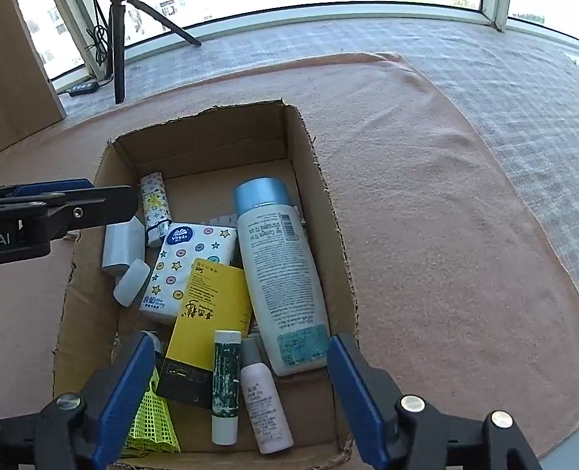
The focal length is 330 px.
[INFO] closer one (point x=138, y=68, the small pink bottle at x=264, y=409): small pink bottle at x=264, y=409
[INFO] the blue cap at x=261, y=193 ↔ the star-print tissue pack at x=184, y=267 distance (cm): 8
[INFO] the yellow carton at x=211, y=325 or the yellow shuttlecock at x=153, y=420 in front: yellow shuttlecock
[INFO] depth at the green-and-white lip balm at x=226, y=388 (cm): 17
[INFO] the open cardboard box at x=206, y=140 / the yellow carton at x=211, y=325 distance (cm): 17
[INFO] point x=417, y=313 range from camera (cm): 22
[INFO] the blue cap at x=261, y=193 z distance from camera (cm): 24
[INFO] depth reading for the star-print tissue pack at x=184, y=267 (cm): 21
